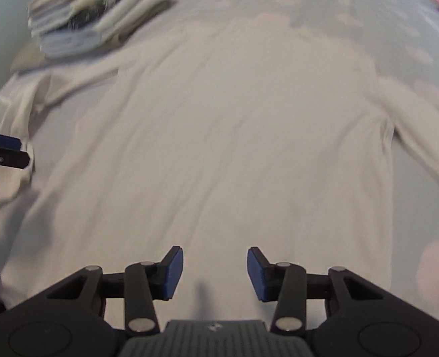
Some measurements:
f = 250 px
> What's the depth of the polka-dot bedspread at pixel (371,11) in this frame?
0.478 meters
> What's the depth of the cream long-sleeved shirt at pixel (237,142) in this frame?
0.281 meters
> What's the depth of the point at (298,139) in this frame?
0.273 meters
